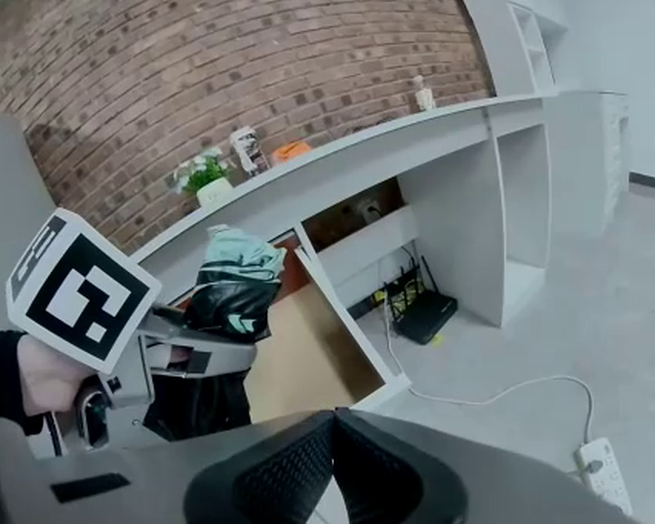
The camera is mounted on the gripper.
Which is nearer to us in this shot, the point at (323, 182) or the point at (259, 283)? the point at (259, 283)
Which is nearer to us in this shot, the point at (386, 308) or the point at (529, 375)? the point at (529, 375)
Which is nearer to us in this shot, the point at (351, 265) or the point at (209, 351)? the point at (209, 351)
At what distance from the camera does the point at (206, 111) appear? approx. 70.3 cm
